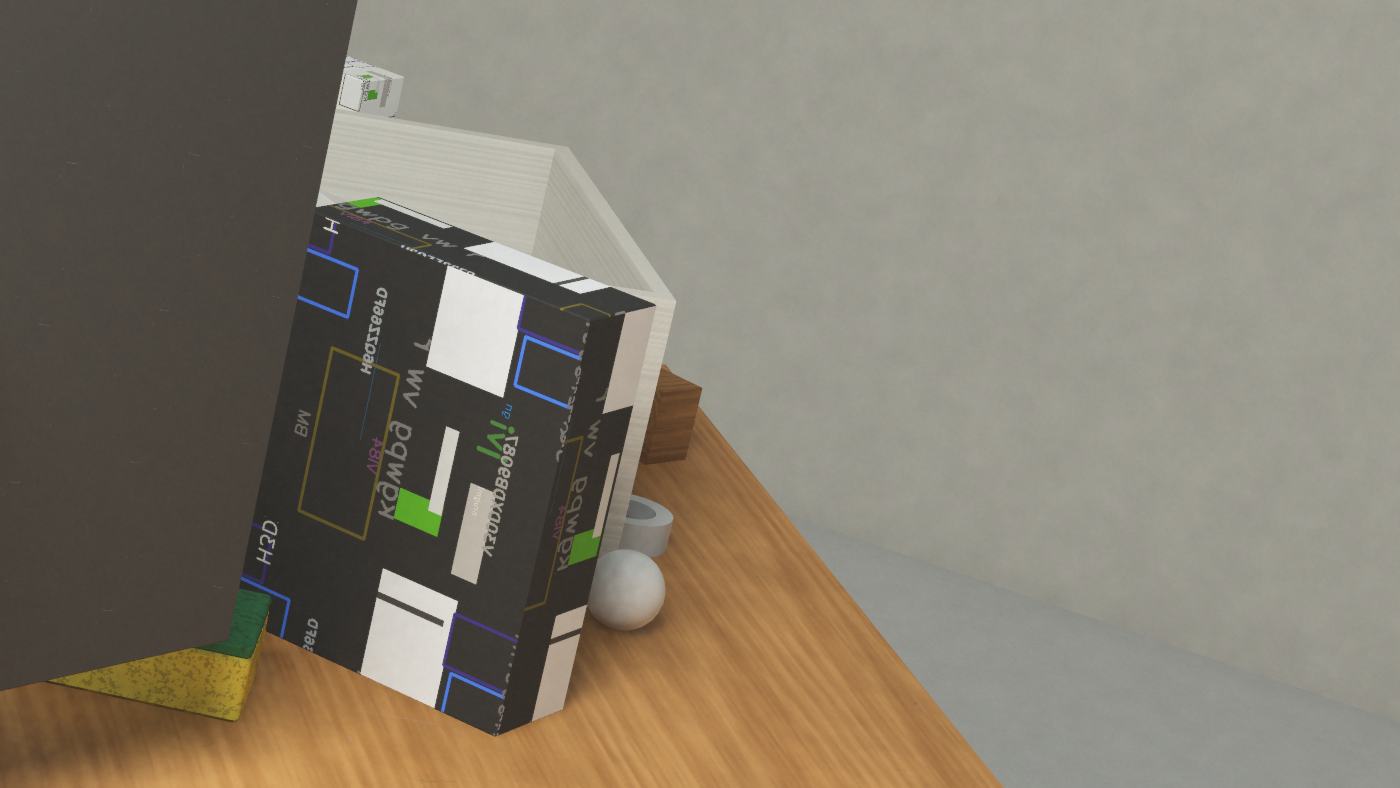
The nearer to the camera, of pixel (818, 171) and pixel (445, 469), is pixel (445, 469).
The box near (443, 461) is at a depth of 5.7 feet.
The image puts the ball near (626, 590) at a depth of 6.2 feet.
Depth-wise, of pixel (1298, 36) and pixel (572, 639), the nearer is pixel (572, 639).
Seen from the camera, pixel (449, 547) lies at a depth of 5.7 feet.
